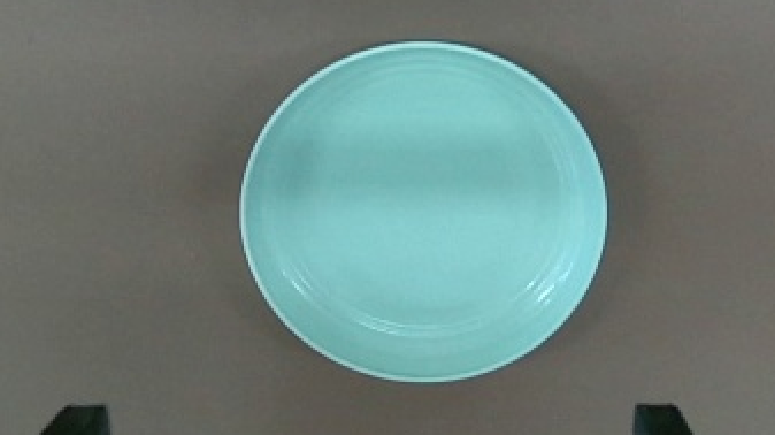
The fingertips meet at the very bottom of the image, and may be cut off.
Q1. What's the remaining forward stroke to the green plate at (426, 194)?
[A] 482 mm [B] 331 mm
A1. B

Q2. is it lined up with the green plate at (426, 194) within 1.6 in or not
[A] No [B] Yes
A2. B

